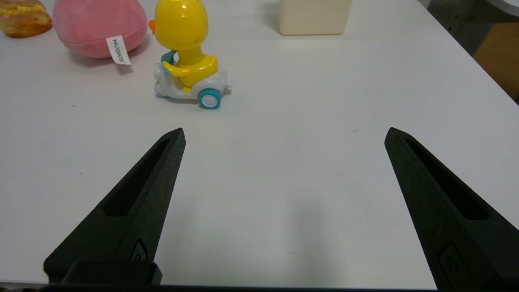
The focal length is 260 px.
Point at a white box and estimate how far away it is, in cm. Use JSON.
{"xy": [314, 16], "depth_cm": 41.9}
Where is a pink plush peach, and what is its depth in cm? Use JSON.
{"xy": [99, 24], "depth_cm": 34.2}
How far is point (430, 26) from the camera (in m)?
0.455
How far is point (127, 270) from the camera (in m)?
0.056
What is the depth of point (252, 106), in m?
0.317
